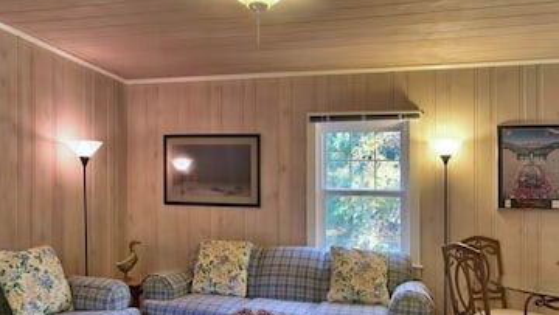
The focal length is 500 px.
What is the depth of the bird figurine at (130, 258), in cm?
422.7
